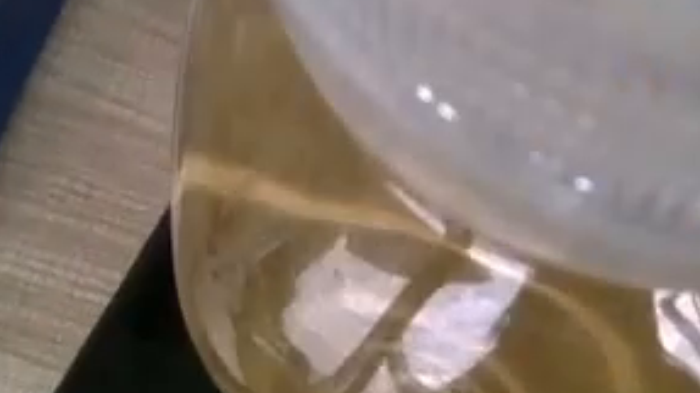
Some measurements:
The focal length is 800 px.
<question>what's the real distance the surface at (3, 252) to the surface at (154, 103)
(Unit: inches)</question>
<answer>1.9 inches</answer>
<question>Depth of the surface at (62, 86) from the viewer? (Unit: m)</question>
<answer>0.201 meters</answer>
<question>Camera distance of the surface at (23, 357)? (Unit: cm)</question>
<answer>19.2 centimeters</answer>
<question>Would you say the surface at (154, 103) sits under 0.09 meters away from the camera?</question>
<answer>No</answer>
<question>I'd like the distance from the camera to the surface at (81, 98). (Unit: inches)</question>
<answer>7.9 inches</answer>
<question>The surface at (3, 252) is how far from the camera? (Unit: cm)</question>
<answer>19.5 centimeters</answer>
